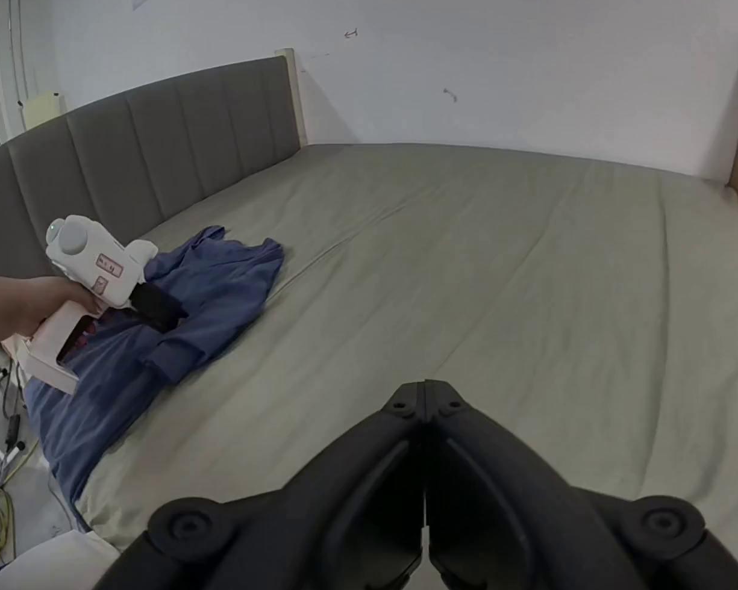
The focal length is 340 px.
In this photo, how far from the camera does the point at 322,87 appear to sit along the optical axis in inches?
42.39

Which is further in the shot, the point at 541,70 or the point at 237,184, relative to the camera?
the point at 237,184

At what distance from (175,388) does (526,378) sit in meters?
0.393

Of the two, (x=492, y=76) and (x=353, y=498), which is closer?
(x=353, y=498)

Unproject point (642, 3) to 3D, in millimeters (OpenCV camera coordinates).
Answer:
(690, -743, 449)

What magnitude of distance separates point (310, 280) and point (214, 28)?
141.7cm

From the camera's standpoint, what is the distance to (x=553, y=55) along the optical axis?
0.678 meters

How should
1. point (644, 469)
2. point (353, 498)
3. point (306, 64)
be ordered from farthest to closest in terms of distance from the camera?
point (306, 64) → point (644, 469) → point (353, 498)

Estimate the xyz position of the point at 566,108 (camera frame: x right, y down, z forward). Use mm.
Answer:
(551, -521, 755)

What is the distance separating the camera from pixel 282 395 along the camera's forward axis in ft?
1.141

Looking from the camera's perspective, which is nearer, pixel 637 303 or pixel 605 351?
pixel 605 351

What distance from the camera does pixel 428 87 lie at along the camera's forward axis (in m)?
0.915

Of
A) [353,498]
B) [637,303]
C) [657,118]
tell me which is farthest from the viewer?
[657,118]

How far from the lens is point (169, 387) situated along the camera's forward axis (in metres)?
0.370

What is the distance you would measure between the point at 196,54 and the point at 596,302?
5.965 ft

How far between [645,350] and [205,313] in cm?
54.4

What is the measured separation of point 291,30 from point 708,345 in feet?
4.713

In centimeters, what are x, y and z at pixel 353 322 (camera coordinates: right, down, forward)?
(-1.9, 3.4, 41.9)

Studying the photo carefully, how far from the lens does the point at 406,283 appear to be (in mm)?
463

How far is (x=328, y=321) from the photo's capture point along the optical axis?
0.426 metres

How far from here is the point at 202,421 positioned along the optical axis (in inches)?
12.99

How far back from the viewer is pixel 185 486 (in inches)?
10.72

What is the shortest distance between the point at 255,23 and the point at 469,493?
152.8 cm
